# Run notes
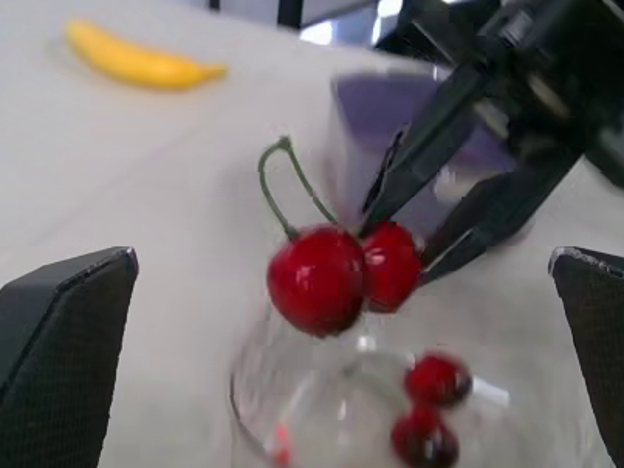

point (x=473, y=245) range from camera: 22 cm
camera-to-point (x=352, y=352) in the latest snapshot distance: 34 cm
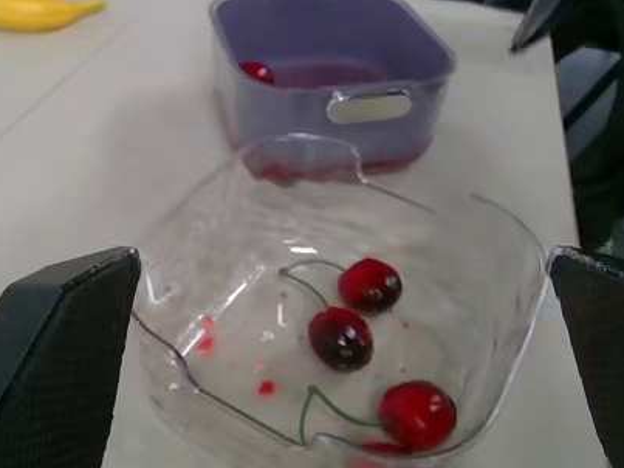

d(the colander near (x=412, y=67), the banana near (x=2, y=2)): 35 cm
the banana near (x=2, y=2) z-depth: 51 cm
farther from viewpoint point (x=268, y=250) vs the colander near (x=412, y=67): The colander near (x=412, y=67)
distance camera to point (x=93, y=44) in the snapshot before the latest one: 60 cm
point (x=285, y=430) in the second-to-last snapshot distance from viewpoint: 30 cm
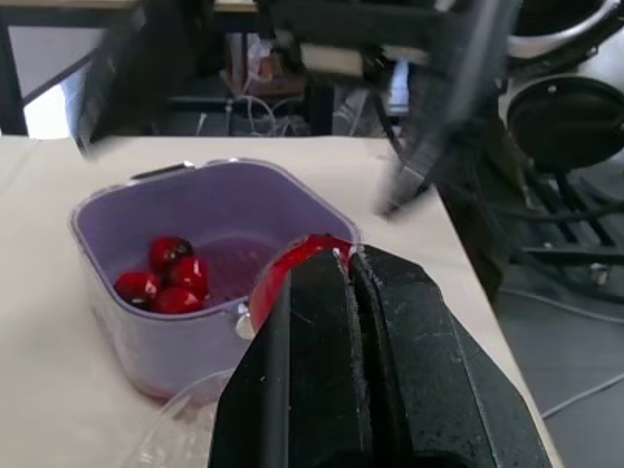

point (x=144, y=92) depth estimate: 16 cm
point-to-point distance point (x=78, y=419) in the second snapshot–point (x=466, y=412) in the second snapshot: 25 cm
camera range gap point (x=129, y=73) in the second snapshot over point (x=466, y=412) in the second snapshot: 20 cm
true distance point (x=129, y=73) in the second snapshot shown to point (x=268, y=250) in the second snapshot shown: 23 cm
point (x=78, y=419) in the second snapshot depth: 7 cm
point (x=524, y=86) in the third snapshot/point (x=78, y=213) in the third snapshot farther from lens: Point (x=78, y=213) in the third snapshot
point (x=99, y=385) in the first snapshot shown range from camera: 8 cm
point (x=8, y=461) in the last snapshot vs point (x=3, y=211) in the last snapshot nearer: Point (x=8, y=461) in the last snapshot
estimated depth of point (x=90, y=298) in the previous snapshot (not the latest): 8 cm
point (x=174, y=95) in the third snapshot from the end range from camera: 58 cm
